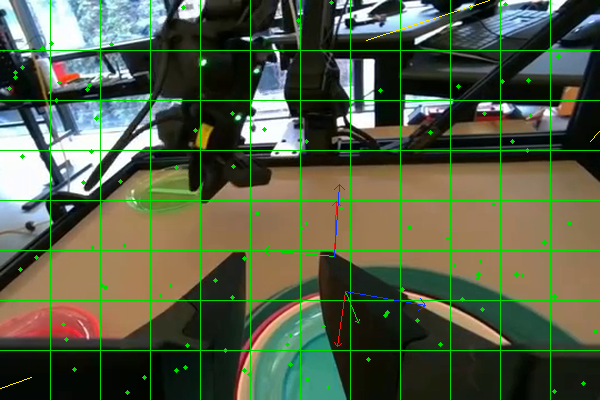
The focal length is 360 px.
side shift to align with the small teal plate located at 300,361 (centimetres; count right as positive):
+2.8
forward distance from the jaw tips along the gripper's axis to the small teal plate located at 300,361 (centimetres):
11.0
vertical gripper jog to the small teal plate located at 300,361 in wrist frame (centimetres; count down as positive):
+14.2
